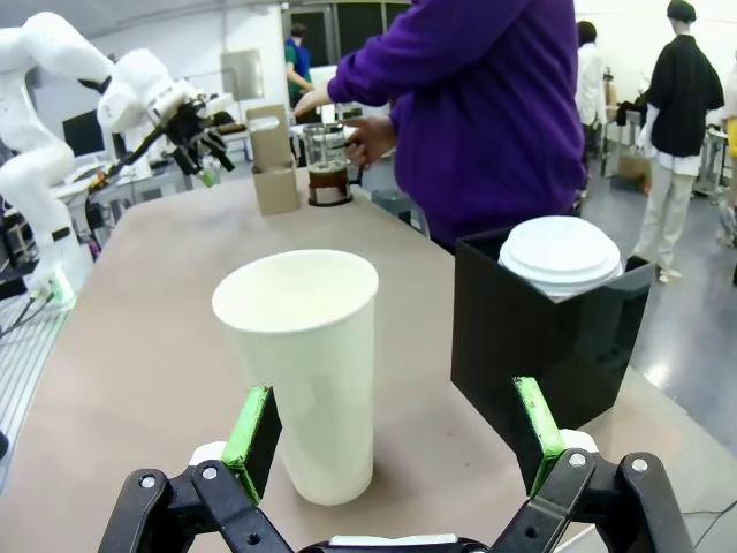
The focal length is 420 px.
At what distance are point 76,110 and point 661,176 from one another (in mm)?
7025

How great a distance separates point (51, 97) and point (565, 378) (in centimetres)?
717.3

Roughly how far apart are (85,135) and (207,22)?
3737 millimetres

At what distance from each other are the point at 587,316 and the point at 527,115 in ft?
1.392

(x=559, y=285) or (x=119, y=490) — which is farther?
(x=119, y=490)

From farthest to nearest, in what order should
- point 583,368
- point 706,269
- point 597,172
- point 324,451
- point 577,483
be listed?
point 597,172 > point 706,269 > point 583,368 > point 324,451 > point 577,483

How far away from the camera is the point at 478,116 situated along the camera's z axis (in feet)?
1.913

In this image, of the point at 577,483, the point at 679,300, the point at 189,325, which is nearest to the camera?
the point at 577,483

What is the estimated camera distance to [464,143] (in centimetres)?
60.7

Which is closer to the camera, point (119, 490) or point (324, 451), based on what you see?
point (324, 451)

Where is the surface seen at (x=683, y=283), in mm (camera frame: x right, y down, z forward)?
(1945, -12, 2072)

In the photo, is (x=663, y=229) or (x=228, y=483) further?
(x=663, y=229)

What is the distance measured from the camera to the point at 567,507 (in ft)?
0.237

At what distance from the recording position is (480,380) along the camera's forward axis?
326 mm

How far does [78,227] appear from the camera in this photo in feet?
7.077

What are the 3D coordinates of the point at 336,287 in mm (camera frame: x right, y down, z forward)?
(-18, 1, 244)

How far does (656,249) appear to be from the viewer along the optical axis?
7.161 feet

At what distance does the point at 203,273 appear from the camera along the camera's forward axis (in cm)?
63.3

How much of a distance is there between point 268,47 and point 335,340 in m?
6.682

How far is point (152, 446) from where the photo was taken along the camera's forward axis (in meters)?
0.323

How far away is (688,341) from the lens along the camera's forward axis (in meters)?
1.618

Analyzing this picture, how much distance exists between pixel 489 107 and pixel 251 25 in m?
6.343

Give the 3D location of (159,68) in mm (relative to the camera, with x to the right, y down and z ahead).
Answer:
(-416, -433, 684)
